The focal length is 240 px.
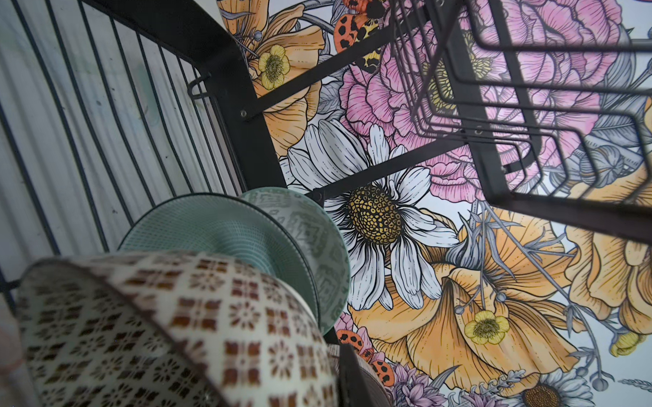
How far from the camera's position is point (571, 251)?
1.156ft

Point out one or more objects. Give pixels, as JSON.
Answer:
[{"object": "mosaic bowl", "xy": [196, 334]}, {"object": "green bowl", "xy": [317, 243]}, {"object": "teal bowl", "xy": [226, 233]}]

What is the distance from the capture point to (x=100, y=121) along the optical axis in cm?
16.3

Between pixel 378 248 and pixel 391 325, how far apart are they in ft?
0.45

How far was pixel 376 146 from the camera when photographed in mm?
397

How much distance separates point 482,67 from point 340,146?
0.735 ft

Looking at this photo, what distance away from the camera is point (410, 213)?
15.59 inches

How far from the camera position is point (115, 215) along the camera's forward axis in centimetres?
15.2

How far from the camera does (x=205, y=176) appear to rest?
0.23 m

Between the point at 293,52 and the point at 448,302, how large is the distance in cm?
46.6

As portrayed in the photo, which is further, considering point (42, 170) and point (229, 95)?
point (229, 95)

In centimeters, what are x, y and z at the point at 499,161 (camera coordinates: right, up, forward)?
(12.8, 2.8, 18.2)

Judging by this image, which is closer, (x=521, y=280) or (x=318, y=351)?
(x=318, y=351)

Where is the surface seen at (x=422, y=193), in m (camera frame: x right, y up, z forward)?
(0.154, 0.014, 0.389)

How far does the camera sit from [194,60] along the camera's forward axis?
0.24m

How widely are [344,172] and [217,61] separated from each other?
236 mm

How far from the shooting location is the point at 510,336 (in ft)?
1.25

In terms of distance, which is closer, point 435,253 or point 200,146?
point 200,146
